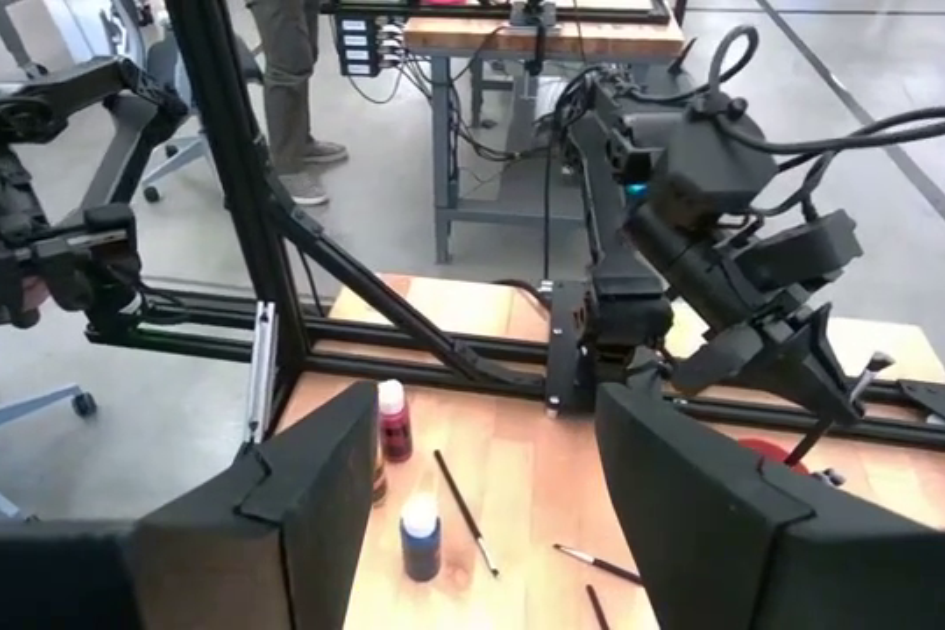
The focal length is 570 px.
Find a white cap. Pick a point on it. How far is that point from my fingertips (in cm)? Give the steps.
Where the fingertips would meet: pixel (496, 407), depth ≈ 10.9 cm
White cap: pixel (418, 513), depth ≈ 44.7 cm
Ahead = object depth - fingertip depth = 44.7 - 10.9 = 33.8 cm
Right of the fingertips ≈ -2.9 cm
Down from the fingertips ≈ 14.1 cm
Straight-line distance = √(ahead² + right² + down²) = √(33.8² + (-2.9)² + 14.1²) = 36.7 cm
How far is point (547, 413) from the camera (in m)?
0.63
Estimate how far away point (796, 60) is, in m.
3.54
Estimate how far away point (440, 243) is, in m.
2.09
